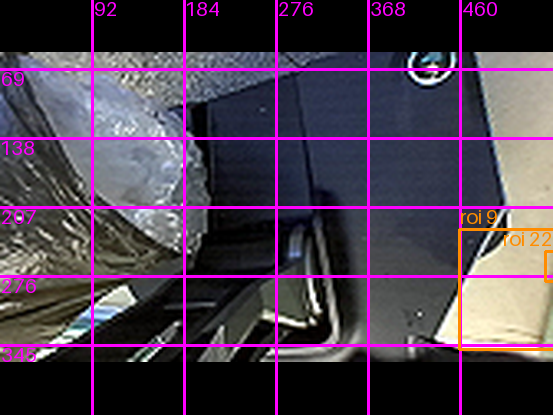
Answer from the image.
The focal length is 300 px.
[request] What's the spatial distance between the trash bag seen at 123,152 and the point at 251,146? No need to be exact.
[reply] 245 millimeters.
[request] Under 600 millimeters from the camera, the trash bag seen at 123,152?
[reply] Yes.
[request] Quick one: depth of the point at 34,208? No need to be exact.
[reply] 227 millimeters.
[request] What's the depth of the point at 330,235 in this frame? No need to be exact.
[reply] 408 millimeters.
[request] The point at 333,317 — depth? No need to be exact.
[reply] 385 millimeters.
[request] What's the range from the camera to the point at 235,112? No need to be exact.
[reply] 514 millimeters.
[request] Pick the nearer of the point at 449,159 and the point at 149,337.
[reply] The point at 149,337.
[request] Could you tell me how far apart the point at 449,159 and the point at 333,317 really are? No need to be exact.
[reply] 248 millimeters.
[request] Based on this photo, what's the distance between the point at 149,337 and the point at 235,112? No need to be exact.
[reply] 386 millimeters.
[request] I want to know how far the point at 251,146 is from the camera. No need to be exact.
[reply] 496 millimeters.
